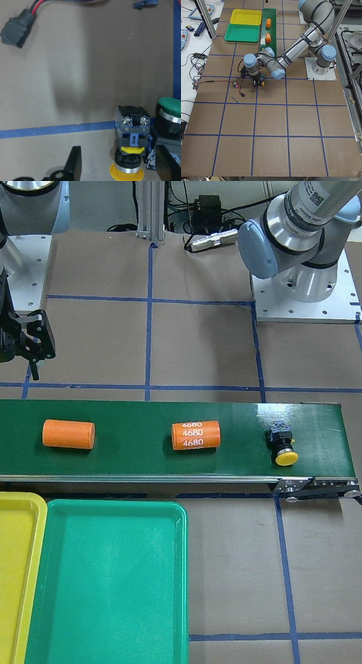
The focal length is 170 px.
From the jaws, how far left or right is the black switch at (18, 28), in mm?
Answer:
94 mm to the left
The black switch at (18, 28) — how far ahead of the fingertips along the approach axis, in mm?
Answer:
18 mm
